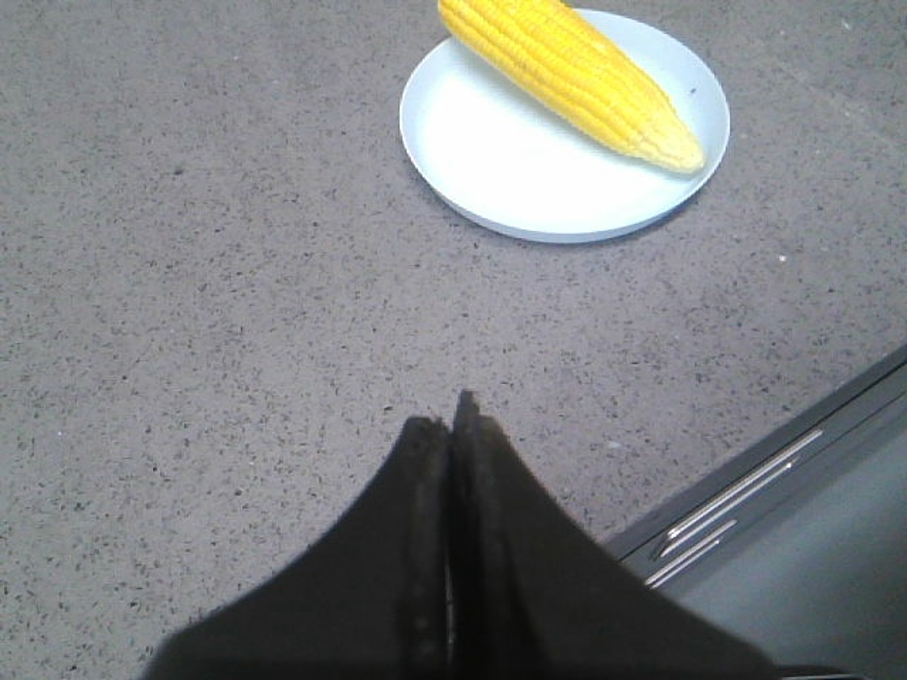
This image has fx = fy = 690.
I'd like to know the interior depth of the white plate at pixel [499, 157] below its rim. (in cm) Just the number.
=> 1.6
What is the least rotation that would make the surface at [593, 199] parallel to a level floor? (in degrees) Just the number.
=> 1
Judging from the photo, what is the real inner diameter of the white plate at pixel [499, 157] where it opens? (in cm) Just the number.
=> 17.5
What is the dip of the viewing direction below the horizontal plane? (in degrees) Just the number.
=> 59
